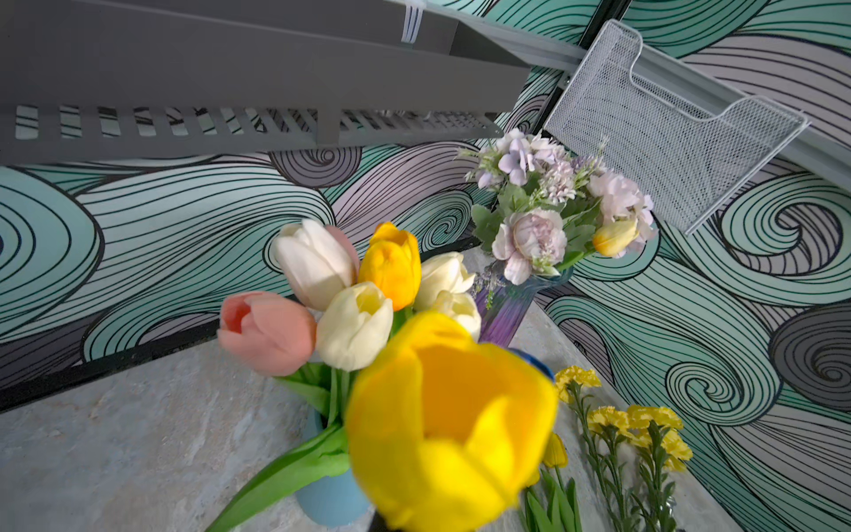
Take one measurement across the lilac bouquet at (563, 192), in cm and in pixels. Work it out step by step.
Real size ≈ 18.2 cm
Endpoints: (473, 220), (623, 175)
Size in pixels = √((623 − 473)² + (220 − 175)²) = 157 px
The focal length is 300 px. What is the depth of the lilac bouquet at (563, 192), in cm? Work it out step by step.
Distance = focal length × real size / size in pixels = 300 × 18.2 / 157 = 34.8 cm
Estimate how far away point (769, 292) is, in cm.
43.0
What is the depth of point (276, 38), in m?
0.14
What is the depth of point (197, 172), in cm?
32.0
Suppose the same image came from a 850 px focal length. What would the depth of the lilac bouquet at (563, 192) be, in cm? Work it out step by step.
Distance = focal length × real size / size in pixels = 850 × 18.2 / 157 = 98.5 cm
